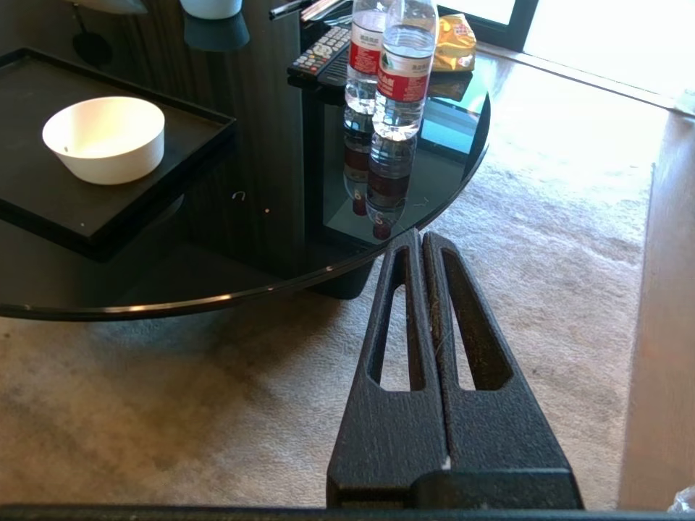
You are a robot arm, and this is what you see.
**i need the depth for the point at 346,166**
23.5 inches

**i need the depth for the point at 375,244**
19.9 inches

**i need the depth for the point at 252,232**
20.0 inches

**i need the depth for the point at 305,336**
36.2 inches

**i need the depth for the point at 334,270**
19.1 inches

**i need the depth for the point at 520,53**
70.1 inches

